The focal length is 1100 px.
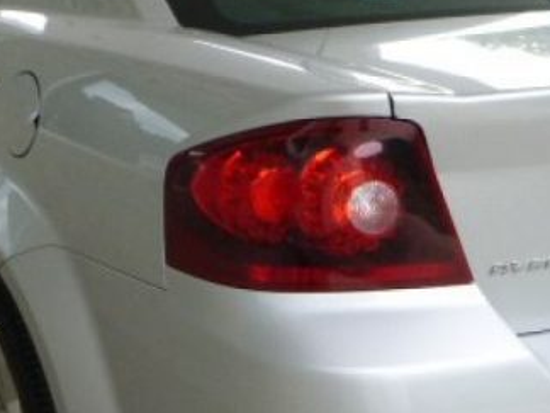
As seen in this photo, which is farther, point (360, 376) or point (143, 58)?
point (143, 58)

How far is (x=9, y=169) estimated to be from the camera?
2.08 meters

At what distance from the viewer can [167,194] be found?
1.67m

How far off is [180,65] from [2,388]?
2.60 ft

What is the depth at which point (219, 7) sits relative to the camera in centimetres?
207

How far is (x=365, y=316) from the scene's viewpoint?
1.54m

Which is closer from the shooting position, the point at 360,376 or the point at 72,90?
the point at 360,376

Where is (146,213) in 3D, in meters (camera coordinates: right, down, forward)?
(-0.20, 0.01, 1.70)

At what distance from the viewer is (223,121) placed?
5.35ft

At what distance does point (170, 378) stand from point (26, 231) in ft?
1.55

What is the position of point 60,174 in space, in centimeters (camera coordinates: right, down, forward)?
(-37, -6, 192)

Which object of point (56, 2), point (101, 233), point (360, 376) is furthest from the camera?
point (56, 2)

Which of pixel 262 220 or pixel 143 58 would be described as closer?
pixel 262 220

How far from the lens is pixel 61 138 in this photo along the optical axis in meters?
1.93

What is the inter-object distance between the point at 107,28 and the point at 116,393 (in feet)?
2.22

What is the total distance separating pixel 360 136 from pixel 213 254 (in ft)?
0.90

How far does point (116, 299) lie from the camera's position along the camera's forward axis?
5.81ft

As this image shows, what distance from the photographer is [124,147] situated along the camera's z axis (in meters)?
1.77

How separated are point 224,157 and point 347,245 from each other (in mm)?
223

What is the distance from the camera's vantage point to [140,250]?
5.63 feet

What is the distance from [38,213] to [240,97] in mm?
525

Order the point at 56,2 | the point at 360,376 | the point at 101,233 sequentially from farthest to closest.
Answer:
the point at 56,2 > the point at 101,233 > the point at 360,376

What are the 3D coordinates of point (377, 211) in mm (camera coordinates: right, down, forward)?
(148, 8, 1573)
